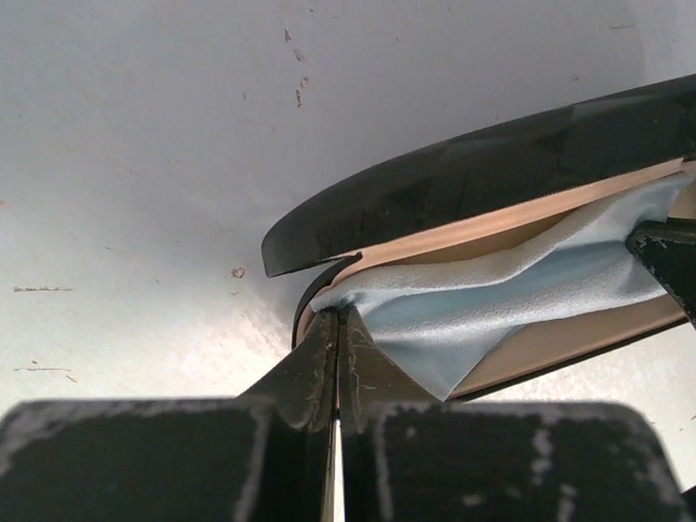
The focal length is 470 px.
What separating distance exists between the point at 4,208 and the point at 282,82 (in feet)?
0.275

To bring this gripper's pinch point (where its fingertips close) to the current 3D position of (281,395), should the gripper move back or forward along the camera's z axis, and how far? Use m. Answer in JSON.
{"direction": "back", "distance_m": 0.070}

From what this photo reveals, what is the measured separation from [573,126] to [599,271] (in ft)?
0.325

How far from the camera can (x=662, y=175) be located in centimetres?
15.3

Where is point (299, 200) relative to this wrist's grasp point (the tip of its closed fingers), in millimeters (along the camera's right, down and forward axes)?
(-12, -37, -5)

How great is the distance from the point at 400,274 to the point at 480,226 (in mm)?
30

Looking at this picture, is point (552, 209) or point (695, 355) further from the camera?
point (695, 355)

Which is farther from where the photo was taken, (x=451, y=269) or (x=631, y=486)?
(x=451, y=269)

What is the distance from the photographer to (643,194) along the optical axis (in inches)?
6.05

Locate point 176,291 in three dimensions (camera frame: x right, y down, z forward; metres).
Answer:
(-0.054, 0.010, 0.147)

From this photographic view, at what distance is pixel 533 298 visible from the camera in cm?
16.0

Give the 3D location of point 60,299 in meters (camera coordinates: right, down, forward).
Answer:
(-0.087, 0.012, 0.140)

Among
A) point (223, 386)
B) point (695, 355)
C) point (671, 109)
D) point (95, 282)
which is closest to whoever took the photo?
point (671, 109)

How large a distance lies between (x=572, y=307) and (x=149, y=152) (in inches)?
5.79

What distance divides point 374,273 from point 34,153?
9.9cm

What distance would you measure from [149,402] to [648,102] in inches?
3.61

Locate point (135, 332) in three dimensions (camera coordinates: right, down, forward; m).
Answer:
(-0.069, 0.023, 0.149)

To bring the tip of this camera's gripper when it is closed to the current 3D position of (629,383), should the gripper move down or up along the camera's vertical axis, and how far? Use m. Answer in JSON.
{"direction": "down", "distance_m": 0.037}

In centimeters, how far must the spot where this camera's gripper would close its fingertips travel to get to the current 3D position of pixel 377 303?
1.3

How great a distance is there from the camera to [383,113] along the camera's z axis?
13.9cm

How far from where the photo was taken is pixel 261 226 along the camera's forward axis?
0.145 metres

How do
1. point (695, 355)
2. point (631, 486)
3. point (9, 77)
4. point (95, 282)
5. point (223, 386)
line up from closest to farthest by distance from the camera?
1. point (631, 486)
2. point (9, 77)
3. point (95, 282)
4. point (223, 386)
5. point (695, 355)

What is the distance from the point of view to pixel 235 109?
0.130 metres

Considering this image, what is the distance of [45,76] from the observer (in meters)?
0.117

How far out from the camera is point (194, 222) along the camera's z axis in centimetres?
14.0

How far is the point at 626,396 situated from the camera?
0.707 ft

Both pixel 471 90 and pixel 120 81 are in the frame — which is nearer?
pixel 120 81
